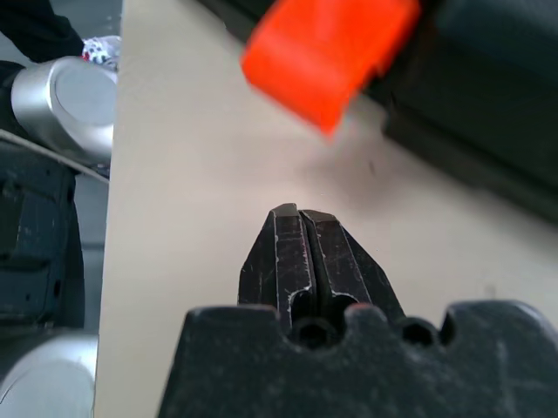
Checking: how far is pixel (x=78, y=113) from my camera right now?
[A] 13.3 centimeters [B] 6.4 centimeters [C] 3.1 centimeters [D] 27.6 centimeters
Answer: D
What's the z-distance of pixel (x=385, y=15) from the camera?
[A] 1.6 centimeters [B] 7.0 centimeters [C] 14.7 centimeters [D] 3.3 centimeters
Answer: B
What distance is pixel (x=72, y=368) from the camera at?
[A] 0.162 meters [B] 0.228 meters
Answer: B
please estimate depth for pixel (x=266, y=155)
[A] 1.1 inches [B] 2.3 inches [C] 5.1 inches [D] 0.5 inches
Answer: C
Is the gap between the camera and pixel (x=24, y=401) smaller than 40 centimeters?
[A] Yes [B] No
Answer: A
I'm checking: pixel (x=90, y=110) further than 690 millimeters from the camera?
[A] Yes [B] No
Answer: B
